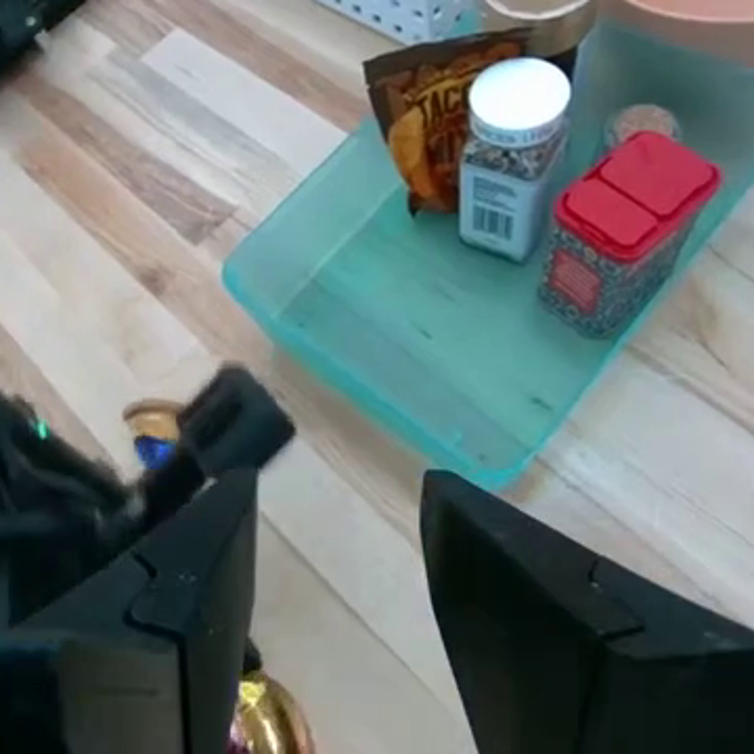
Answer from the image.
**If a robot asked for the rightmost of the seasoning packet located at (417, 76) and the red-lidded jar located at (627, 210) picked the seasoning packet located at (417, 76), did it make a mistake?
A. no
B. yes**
B

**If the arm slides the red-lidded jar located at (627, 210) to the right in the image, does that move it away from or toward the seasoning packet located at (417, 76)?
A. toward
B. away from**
B

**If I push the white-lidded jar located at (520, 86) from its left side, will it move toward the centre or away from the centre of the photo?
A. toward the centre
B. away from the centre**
B

